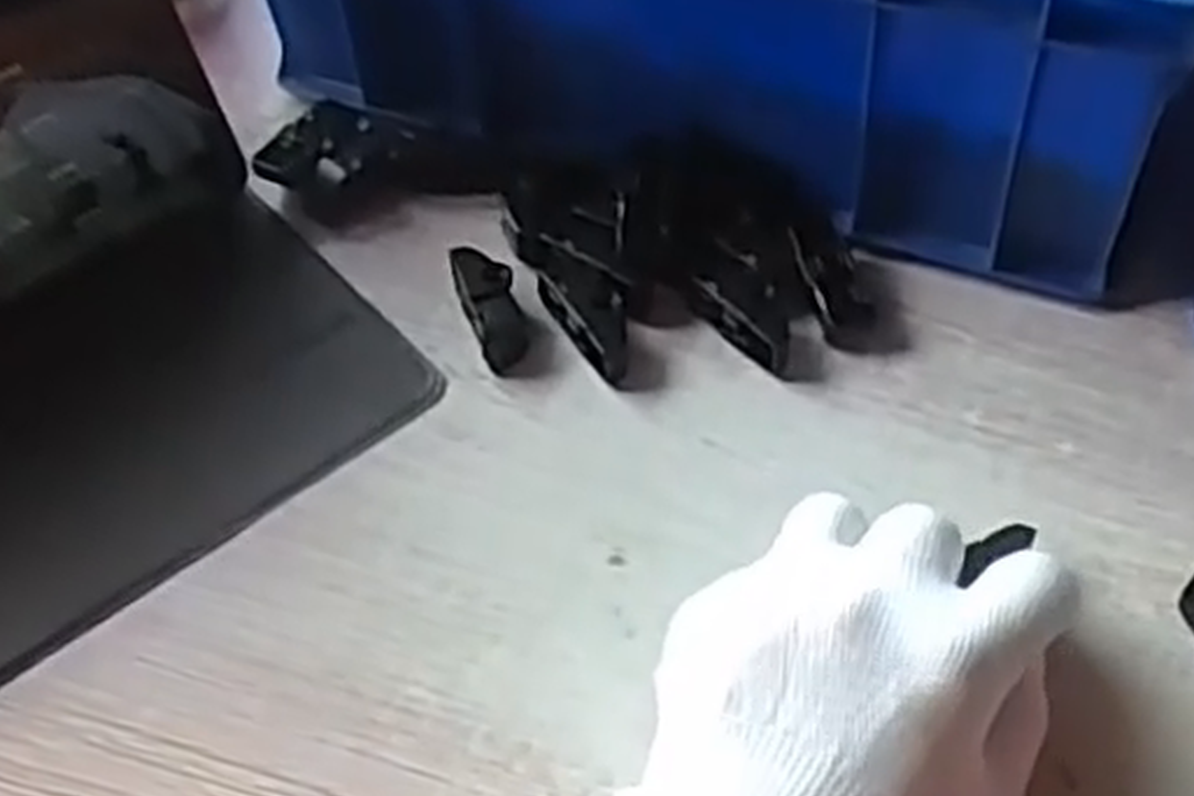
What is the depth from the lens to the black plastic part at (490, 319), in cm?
49.2
